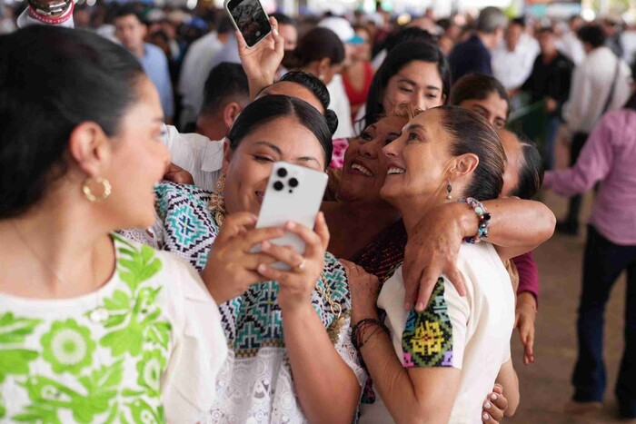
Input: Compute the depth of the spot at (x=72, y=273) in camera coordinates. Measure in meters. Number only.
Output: 1.60
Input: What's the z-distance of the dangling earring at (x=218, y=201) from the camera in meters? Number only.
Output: 2.00
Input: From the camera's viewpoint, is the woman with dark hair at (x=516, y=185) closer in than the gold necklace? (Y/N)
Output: N
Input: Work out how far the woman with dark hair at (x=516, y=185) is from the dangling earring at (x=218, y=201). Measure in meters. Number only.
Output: 0.74
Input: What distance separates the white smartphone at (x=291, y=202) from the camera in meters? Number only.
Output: 1.66
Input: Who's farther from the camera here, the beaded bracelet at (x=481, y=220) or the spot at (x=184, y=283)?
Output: beaded bracelet at (x=481, y=220)
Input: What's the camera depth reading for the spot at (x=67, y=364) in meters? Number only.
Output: 1.57
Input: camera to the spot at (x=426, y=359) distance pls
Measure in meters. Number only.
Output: 1.85
